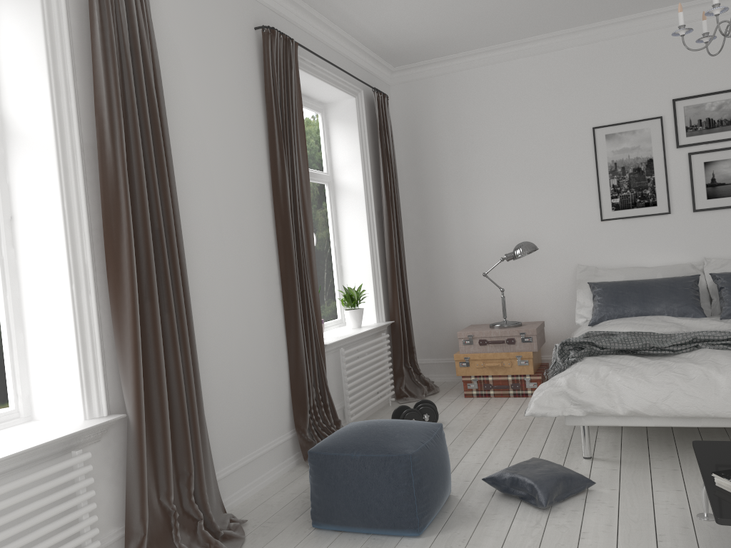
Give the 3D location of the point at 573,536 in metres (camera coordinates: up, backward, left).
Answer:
(-1.07, -2.59, -0.85)

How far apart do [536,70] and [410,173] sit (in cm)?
145

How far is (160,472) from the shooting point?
2647 mm

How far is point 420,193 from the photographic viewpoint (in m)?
6.08

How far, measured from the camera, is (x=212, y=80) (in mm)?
3442

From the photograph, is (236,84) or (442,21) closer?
(236,84)

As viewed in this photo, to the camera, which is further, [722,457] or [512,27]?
[512,27]

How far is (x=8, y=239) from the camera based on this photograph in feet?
8.50

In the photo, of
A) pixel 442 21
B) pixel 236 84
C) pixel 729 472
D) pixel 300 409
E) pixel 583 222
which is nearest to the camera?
pixel 729 472

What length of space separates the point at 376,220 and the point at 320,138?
857 millimetres

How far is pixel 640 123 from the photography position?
5.30 meters

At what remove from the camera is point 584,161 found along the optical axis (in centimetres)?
549

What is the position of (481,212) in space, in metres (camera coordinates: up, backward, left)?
(0.57, -5.86, -1.07)

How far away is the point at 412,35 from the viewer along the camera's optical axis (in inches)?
205

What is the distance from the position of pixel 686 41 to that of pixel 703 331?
2742mm

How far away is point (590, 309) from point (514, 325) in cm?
61

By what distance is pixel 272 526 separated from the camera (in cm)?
299

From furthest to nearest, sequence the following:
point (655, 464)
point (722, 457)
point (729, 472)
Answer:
point (655, 464) → point (722, 457) → point (729, 472)

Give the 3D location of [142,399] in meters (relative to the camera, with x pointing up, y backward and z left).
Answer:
(-0.50, -2.54, 0.89)

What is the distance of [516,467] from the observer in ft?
10.2

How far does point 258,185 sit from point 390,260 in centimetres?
197

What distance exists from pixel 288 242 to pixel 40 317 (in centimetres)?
162
